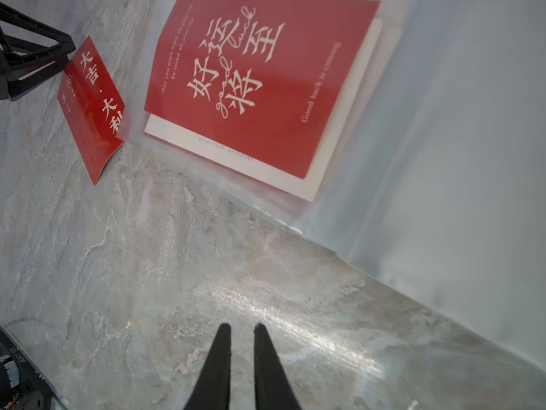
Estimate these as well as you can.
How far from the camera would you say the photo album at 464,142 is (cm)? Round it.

12

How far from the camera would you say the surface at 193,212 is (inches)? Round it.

8

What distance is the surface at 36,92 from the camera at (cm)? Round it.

30

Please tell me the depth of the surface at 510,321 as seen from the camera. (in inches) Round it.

5

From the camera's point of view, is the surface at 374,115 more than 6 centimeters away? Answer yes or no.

yes

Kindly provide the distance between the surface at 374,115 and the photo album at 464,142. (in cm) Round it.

4

